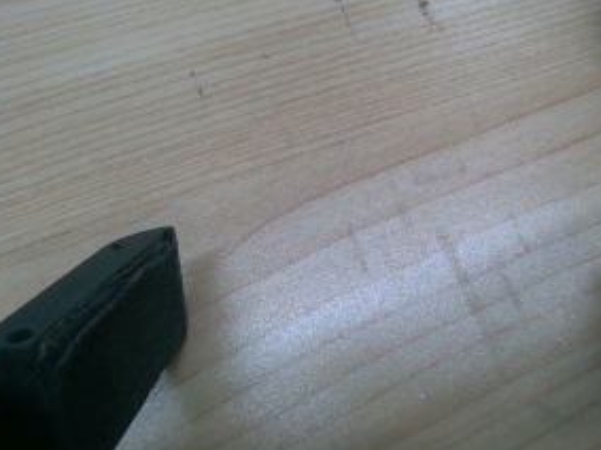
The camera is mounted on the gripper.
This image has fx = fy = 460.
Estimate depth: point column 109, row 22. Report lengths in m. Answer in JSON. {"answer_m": 0.134}
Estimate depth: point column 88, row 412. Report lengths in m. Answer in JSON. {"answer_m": 0.067}
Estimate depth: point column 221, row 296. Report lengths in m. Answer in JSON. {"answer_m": 0.105}
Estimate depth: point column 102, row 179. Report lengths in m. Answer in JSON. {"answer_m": 0.118}
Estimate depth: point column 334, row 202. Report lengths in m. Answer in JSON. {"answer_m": 0.108}
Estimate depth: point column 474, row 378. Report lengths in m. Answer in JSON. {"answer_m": 0.092}
